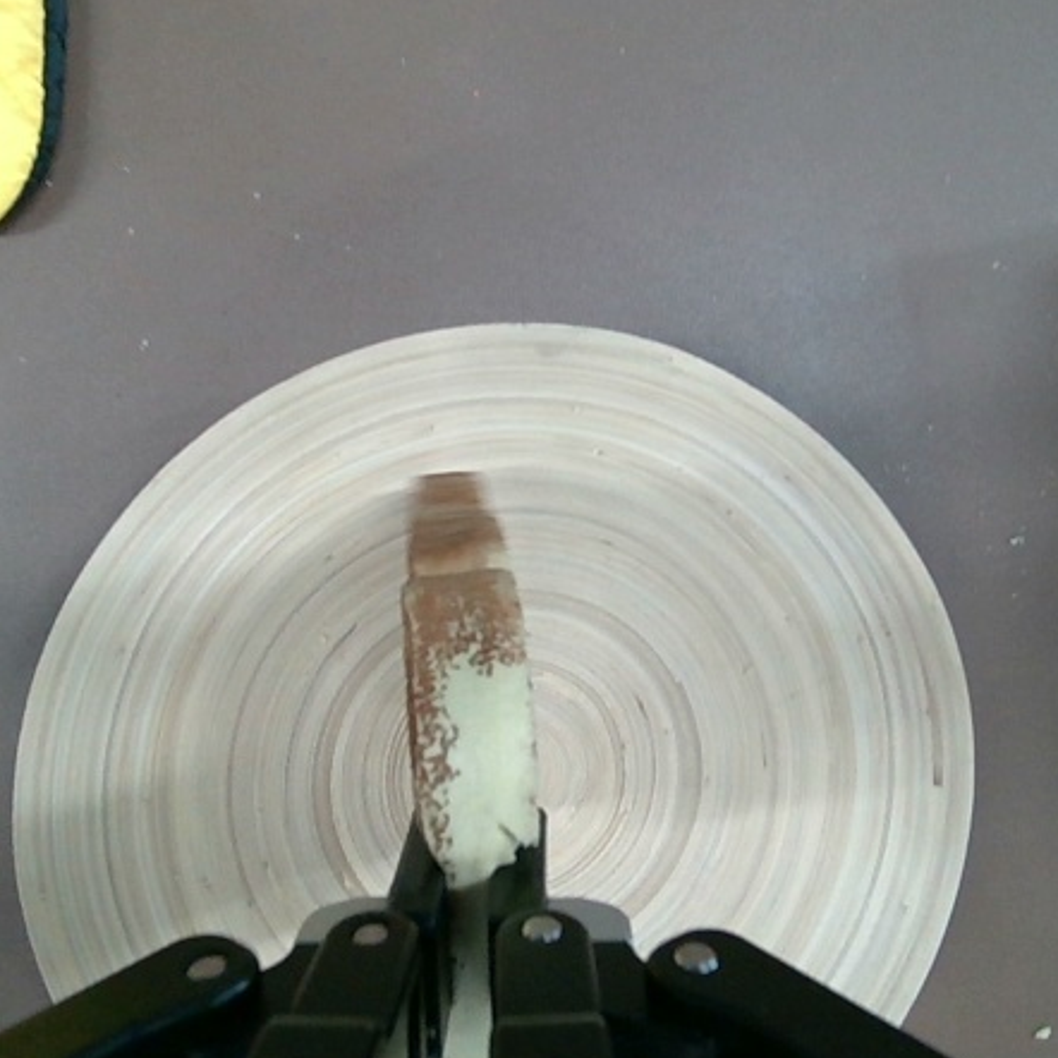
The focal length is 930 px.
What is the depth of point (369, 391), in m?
0.279
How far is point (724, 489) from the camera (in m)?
0.304
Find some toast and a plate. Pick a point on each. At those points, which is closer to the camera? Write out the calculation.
Toast: pixel (465, 709), depth ≈ 13.9 cm
Plate: pixel (774, 637), depth ≈ 31.7 cm
Depths: 13.9 < 31.7
Closer to the camera: toast
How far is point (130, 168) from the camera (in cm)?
30.5
